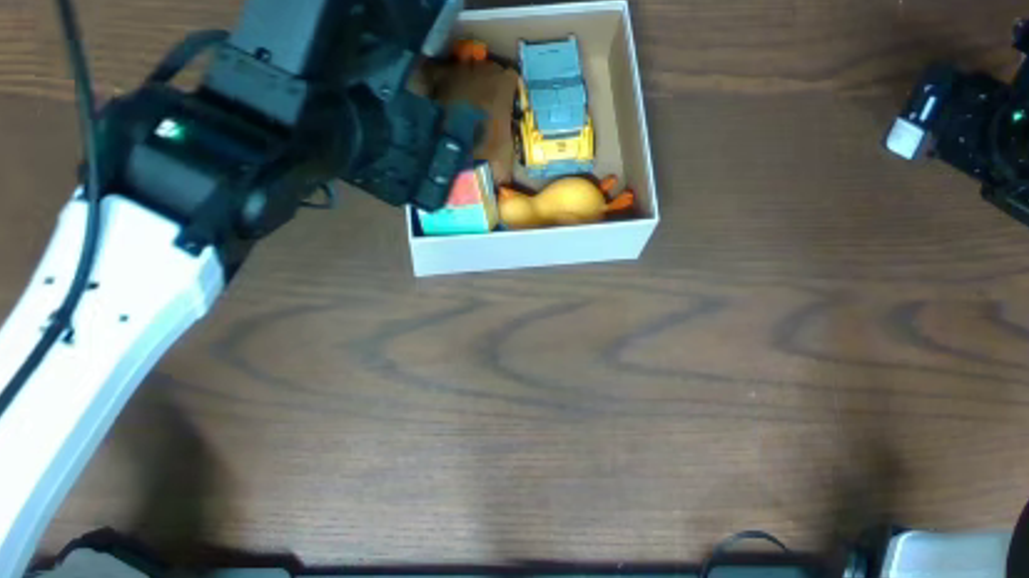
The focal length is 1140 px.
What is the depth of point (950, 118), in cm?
73.1
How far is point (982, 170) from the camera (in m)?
0.727
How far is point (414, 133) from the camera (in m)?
0.626
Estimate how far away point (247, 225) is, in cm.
48.5
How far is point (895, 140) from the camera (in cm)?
75.5
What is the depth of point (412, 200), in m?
0.632
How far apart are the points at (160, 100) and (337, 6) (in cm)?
9.3
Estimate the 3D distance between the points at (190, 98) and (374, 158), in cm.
14.8
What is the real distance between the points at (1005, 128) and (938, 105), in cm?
5.7
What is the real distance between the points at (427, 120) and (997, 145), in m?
0.365
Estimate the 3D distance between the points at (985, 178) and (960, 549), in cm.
24.1
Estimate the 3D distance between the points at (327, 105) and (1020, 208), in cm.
46.2
